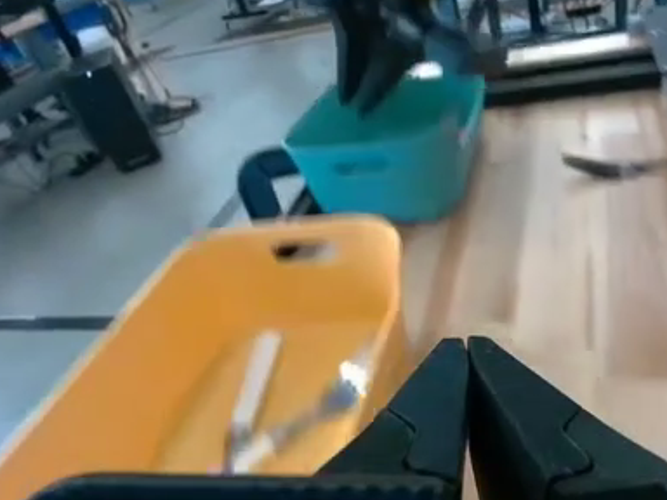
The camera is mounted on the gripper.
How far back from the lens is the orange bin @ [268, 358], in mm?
364 millimeters

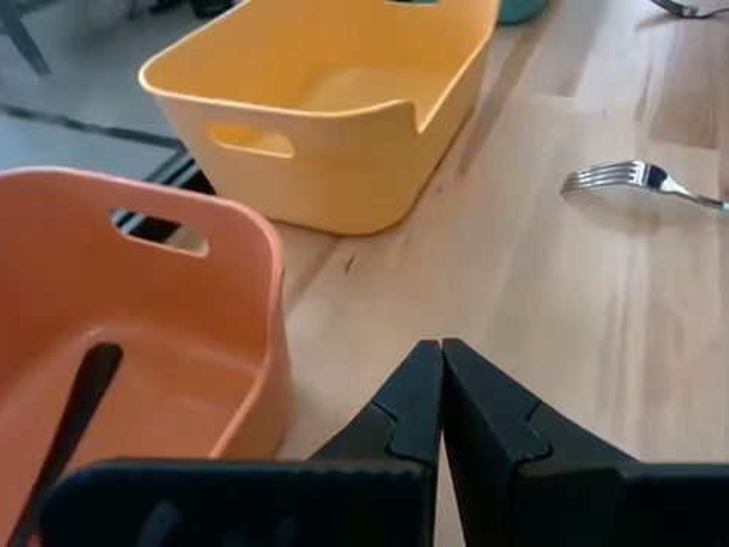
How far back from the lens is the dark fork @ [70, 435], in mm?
201 millimeters

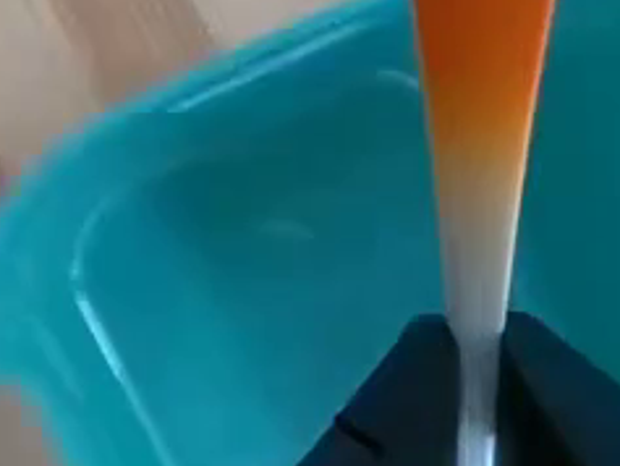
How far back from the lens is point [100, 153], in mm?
161 millimeters

